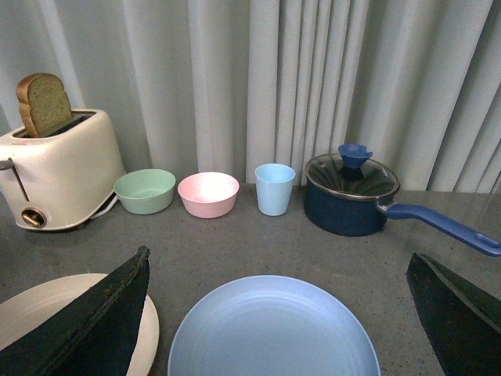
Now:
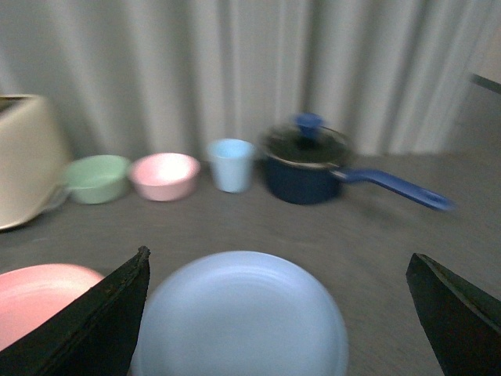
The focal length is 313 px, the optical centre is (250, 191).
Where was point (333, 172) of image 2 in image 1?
[377, 205]
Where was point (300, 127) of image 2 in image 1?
[345, 157]
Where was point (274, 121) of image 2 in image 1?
[319, 150]
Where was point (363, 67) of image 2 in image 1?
[414, 102]
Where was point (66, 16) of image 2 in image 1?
[137, 44]
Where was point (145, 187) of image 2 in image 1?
[189, 203]
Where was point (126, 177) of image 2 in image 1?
[172, 192]
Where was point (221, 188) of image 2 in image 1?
[262, 211]
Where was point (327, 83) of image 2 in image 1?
[376, 115]
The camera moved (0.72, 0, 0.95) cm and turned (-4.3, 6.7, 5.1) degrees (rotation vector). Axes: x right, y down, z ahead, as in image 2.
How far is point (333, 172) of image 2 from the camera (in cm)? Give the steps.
In image 1: (377, 205)
Lens distortion: small
With the camera's turn undone = (377, 205) rotated by (4.3, -6.7, -5.1) degrees = (336, 172)
Shift in x = 336 - 333 = 3 px, too small to triangulate
Depth: about 52.1 cm
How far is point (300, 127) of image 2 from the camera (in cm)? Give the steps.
In image 1: (345, 157)
Lens distortion: small
With the camera's turn undone = (345, 157) rotated by (4.3, -6.7, -5.1) degrees = (303, 128)
Shift in x = 303 - 300 = 3 px, too small to triangulate
Depth: about 54.7 cm
